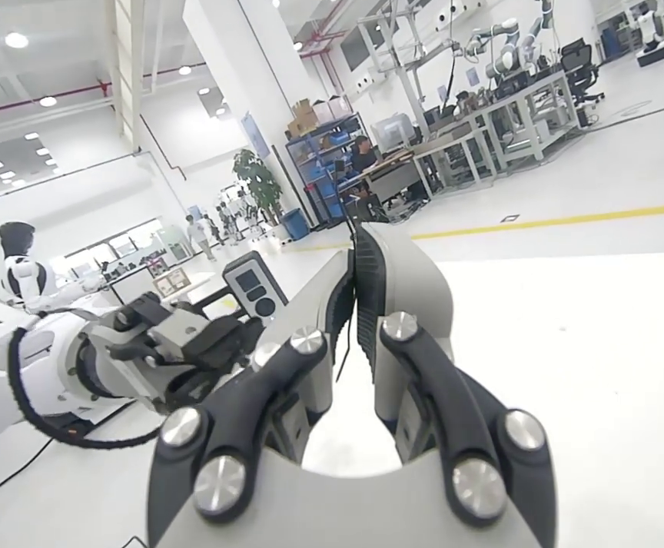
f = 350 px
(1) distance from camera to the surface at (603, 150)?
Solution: 2.92 m
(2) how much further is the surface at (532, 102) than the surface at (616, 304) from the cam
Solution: 3.19 m
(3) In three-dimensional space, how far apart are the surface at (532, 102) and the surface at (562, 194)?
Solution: 1.76 m
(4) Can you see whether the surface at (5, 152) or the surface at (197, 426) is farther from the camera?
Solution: the surface at (5, 152)
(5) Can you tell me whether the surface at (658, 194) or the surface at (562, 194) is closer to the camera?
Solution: the surface at (658, 194)
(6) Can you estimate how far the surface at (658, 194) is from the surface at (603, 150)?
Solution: 1.36 m
